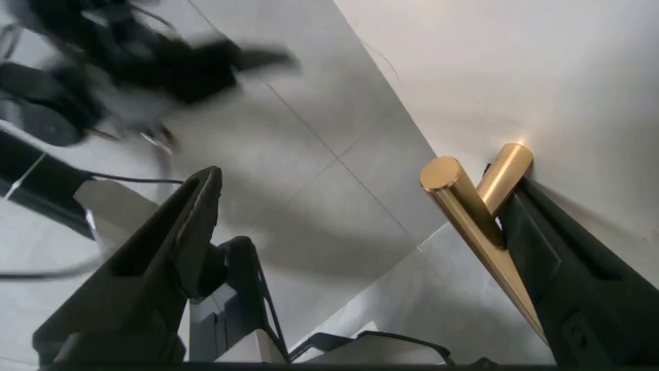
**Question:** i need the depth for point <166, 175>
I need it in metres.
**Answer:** Close to 0.580 metres.

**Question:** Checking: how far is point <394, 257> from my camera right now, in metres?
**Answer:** That's 0.827 metres.

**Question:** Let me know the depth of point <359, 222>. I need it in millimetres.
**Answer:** The depth is 738 millimetres.

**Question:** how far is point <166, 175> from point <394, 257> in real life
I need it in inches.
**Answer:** Looks like 21.5 inches.

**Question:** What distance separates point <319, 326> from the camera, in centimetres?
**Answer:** Around 94.2 centimetres.

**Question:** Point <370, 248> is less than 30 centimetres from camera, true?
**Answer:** no

